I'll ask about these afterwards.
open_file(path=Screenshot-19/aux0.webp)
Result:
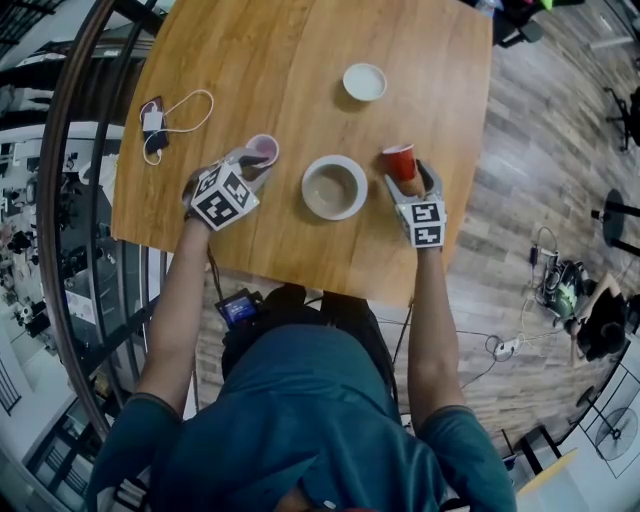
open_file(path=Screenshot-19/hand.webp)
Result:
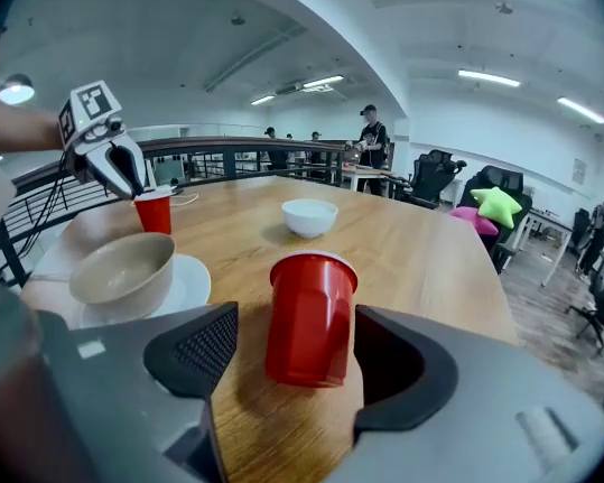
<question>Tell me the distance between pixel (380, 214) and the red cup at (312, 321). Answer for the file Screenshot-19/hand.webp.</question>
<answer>about 42 centimeters</answer>
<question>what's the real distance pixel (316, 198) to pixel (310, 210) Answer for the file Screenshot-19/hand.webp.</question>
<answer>about 23 centimeters</answer>
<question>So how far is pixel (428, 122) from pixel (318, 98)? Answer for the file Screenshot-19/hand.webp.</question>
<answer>about 363 centimeters</answer>
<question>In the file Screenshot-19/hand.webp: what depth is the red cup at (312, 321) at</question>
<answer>about 8 centimeters</answer>
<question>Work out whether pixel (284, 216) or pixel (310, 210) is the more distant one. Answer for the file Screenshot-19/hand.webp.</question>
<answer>pixel (310, 210)</answer>
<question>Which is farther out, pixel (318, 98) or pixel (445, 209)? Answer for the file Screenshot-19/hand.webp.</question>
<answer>pixel (318, 98)</answer>
